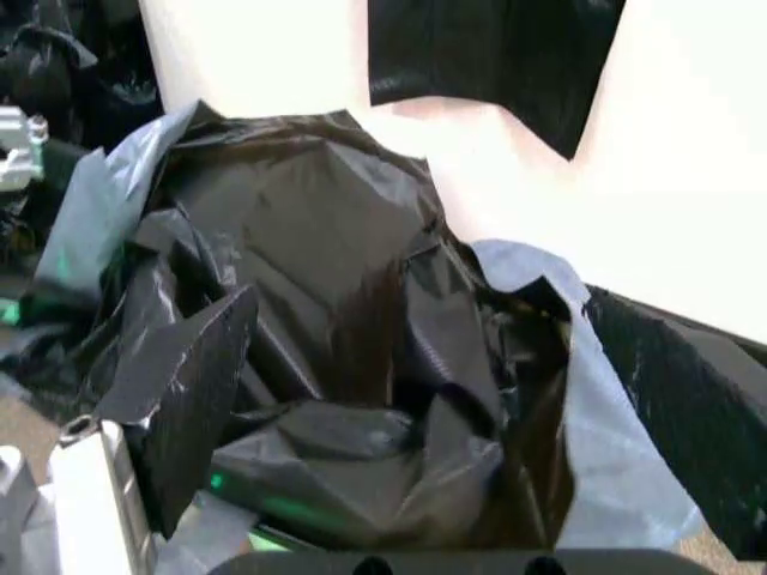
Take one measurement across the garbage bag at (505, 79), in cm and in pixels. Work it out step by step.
Real span ≈ 25.7 cm
Opposite edges: (369, 79), (598, 79)
Apparent span = 598 − 369 = 229 px
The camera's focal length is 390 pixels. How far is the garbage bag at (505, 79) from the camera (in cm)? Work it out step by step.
Distance from the camera = focal length × real span ÷ apparent span = 390 × 25.7 ÷ 229 = 43.8 cm
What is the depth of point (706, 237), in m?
0.48
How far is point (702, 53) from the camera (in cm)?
40.4
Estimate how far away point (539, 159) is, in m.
0.52
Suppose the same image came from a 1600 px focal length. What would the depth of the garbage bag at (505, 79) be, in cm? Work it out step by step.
Distance from the camera = focal length × real span ÷ apparent span = 1600 × 25.7 ÷ 229 = 179.6 cm
